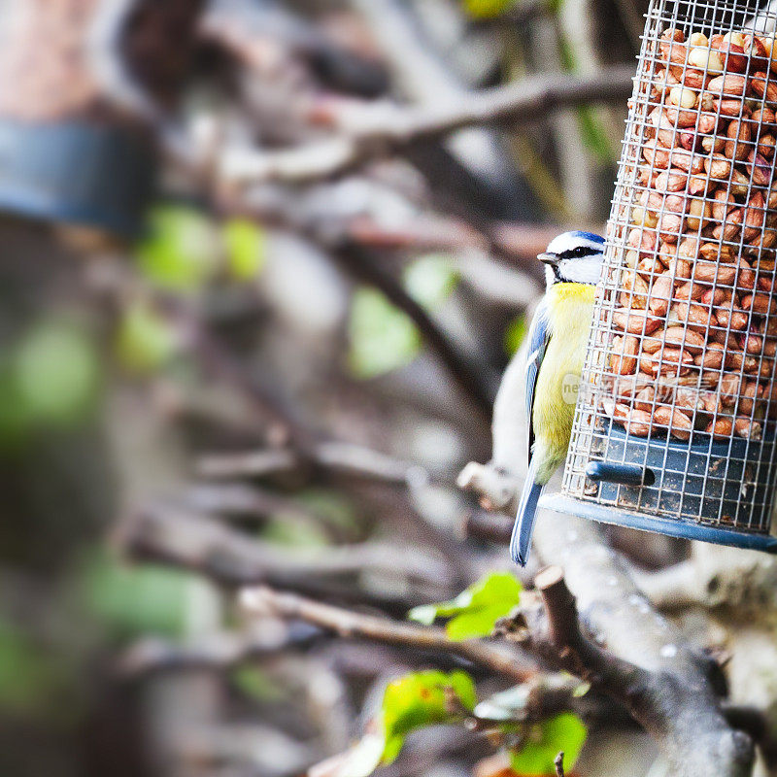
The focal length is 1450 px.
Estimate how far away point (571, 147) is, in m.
0.673
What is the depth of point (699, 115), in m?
0.453
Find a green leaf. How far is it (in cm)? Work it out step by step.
Location: (474, 606)
Endpoints: (412, 620), (521, 589)
Span in pixels = sqrt((521 - 412)^2 + (620 - 589)^2) = 113 px
Physical span ≈ 3.4 cm
Distance = focal length * physical span / span in pixels = 1450 * 3.4 / 113 = 43.6 cm
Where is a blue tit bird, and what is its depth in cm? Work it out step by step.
Location: (557, 368)
Endpoints: (522, 563), (577, 231)
Span in pixels = sqrt((577 - 522)^2 + (563 - 231)^2) = 337 px
Physical span ≈ 11.5 cm
Distance = focal length * physical span / span in pixels = 1450 * 11.5 / 337 = 49.5 cm
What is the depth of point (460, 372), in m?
0.673
